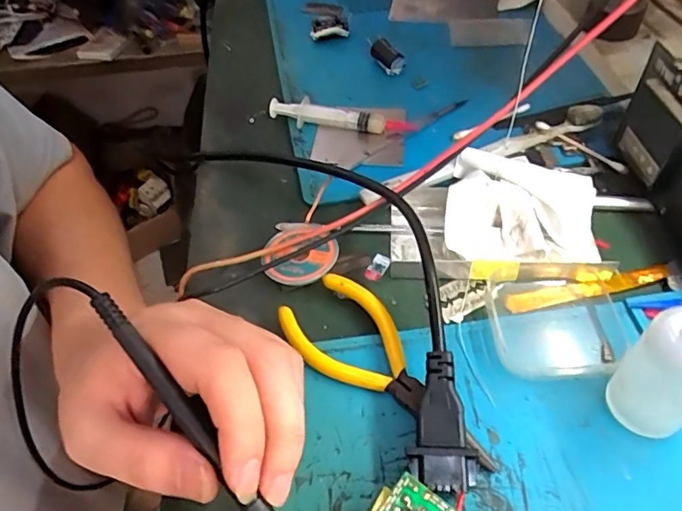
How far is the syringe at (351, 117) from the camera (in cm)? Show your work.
Endpoints: (268, 112), (415, 125)
Real span: about 11.3 cm
Span in the image = sqrt((415 - 268)^2 + (125 - 112)^2) = 148 px
Focal length: about 530 px
Distance = focal length * real span / span in the image = 530 * 11.3 / 148 = 40.5 cm
